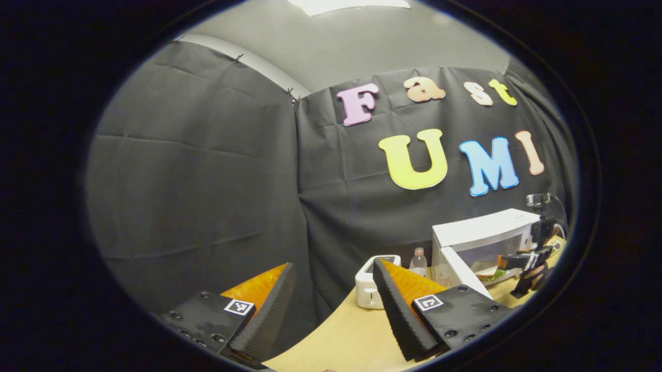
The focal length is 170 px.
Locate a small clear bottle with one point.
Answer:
[418, 262]

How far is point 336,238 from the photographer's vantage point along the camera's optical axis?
85.7cm

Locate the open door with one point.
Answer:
(460, 276)

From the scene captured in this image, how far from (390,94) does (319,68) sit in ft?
6.165

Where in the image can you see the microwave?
(483,235)

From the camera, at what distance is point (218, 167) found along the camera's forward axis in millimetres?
541

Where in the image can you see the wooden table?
(341, 336)

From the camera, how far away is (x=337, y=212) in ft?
2.841

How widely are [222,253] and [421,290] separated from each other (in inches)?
24.83

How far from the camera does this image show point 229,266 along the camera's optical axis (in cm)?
47.0

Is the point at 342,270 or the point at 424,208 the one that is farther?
the point at 342,270

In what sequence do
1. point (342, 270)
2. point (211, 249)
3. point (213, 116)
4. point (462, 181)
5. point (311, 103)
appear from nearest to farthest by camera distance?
point (211, 249) < point (213, 116) < point (462, 181) < point (342, 270) < point (311, 103)

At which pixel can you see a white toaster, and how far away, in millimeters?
[370,285], 426 millimeters

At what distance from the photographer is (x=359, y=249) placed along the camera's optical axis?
79.8cm

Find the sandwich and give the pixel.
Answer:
(490, 275)

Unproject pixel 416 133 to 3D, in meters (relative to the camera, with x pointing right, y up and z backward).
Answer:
(0.465, 0.339, -0.769)

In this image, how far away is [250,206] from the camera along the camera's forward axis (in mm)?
632

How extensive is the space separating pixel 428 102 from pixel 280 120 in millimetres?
951

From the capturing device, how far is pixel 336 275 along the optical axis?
0.840m

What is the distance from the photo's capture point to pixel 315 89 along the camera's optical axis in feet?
8.178

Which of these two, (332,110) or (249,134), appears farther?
(332,110)

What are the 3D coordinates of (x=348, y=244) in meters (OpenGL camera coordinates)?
(0.094, -0.339, -0.828)

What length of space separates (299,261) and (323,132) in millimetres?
875
